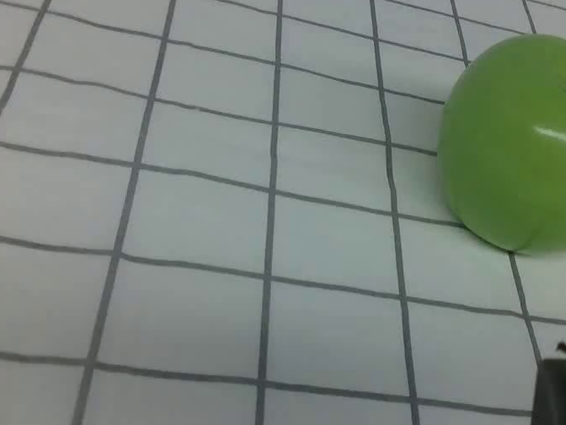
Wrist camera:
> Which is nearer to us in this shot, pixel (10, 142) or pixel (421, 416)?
pixel (421, 416)
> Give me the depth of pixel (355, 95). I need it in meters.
about 0.330 m
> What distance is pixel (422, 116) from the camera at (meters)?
about 0.331 m
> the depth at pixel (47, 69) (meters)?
about 0.296 m
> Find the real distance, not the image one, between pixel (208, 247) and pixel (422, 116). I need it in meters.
about 0.126 m
